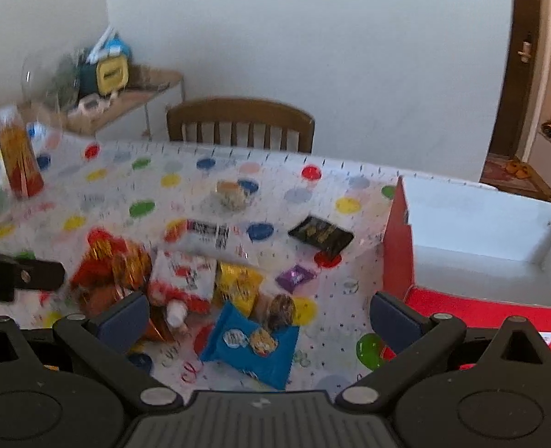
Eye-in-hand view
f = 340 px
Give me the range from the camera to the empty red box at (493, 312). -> 24.5 cm
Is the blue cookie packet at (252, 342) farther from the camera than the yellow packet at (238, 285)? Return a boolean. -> false
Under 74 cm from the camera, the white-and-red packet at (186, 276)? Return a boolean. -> true
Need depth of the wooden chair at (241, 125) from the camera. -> 102.9 cm
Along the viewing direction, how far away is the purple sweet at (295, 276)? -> 41.9 cm
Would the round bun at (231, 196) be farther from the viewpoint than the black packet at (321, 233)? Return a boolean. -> true
